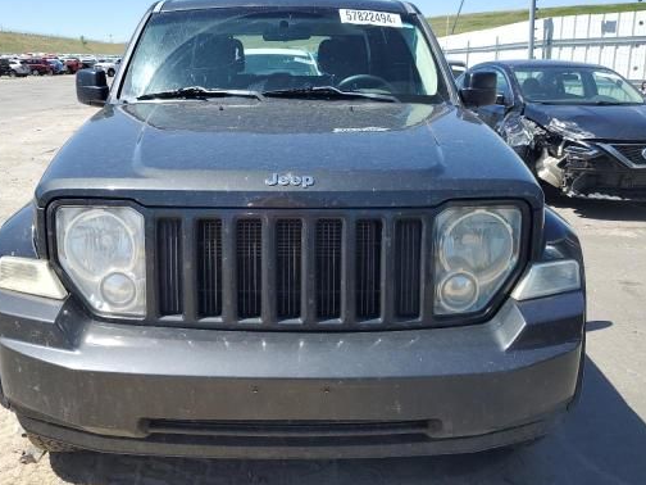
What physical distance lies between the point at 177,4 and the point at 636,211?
6226 millimetres

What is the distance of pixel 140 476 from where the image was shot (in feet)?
9.17

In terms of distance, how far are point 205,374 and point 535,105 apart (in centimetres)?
717

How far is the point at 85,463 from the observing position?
9.38 feet

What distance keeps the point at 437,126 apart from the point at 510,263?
2.47ft

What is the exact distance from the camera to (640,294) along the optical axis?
5.35 metres

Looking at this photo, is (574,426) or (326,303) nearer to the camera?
(326,303)

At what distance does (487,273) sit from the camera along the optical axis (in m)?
2.33

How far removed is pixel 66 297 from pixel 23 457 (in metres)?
1.06

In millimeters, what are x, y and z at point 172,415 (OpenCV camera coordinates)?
(-443, 507, 2109)

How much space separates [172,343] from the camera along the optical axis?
2.14 metres

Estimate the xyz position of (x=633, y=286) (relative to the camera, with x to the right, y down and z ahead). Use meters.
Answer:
(2.33, 0.33, 5.53)

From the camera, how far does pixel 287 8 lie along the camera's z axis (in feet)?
12.8

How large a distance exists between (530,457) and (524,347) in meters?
1.06

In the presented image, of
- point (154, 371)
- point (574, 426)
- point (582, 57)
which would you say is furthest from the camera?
point (582, 57)

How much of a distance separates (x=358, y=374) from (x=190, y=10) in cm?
256

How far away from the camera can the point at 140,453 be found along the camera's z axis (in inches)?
87.9

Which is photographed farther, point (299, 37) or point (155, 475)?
point (299, 37)

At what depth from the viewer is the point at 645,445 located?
3176mm

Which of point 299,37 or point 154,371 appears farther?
point 299,37

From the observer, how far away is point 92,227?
2225 mm

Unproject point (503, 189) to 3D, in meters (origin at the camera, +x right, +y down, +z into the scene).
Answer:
(0.56, -0.17, 2.27)

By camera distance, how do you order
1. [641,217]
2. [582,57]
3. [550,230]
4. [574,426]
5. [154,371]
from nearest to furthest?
[154,371]
[550,230]
[574,426]
[641,217]
[582,57]
